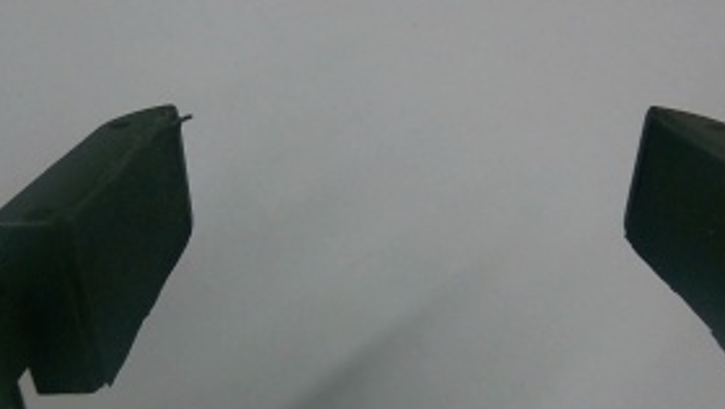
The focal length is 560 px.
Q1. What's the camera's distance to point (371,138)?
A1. 19.5 centimetres

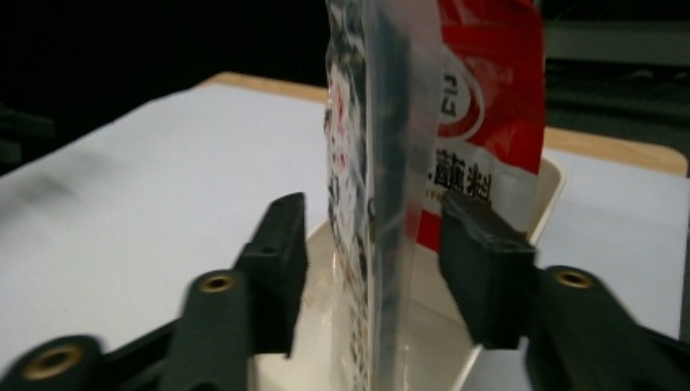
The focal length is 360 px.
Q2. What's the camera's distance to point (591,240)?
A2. 28.9 centimetres

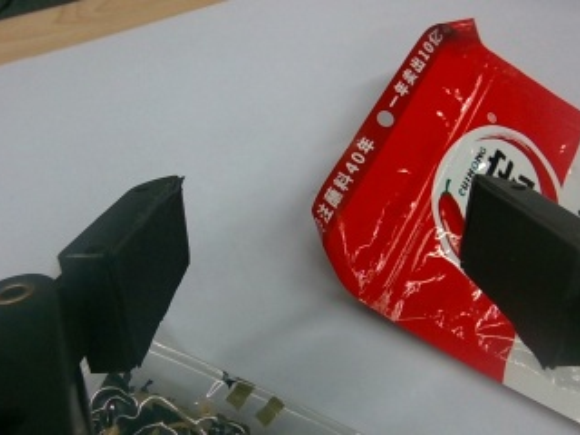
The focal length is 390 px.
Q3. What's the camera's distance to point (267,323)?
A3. 16.1 centimetres

